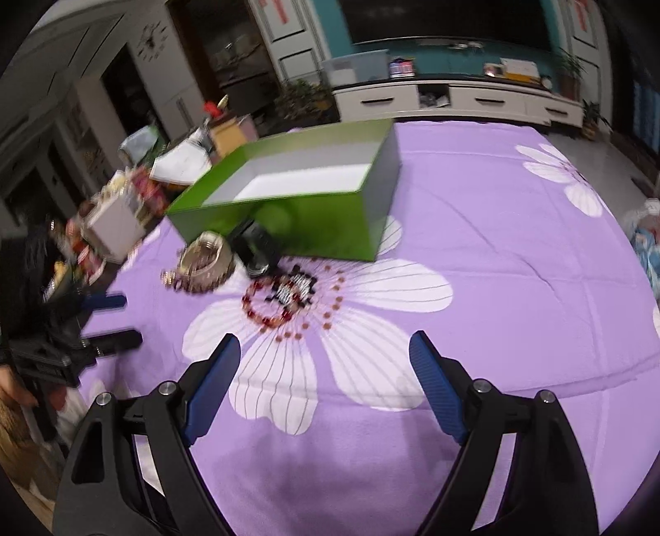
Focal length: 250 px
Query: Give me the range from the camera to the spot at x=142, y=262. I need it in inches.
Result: 14.7in.
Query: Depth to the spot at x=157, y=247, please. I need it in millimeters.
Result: 391mm.
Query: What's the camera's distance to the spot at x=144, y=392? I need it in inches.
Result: 7.4in.
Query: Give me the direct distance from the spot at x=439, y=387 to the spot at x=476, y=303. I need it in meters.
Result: 0.119m.
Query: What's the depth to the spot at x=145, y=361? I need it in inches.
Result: 8.6in.
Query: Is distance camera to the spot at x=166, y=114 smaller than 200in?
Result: Yes.
